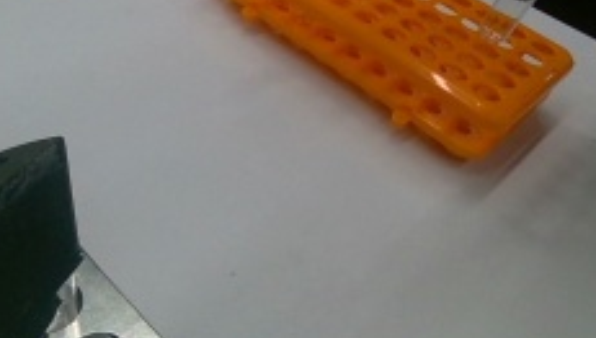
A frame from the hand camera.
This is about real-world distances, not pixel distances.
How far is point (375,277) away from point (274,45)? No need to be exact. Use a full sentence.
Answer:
A straight line from point (375,277) to point (274,45) would be 19 centimeters long.
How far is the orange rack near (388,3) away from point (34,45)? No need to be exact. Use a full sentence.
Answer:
A straight line from the orange rack near (388,3) to point (34,45) would be 23 centimeters long.
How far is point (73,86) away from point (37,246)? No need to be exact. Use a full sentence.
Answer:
A straight line from point (73,86) to point (37,246) would be 27 centimeters long.
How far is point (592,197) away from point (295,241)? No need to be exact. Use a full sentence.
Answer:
A straight line from point (592,197) to point (295,241) would be 20 centimeters long.
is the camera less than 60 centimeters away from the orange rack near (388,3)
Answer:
Yes.
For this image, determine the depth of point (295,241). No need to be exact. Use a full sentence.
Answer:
The camera is separated from point (295,241) by 28 centimeters.
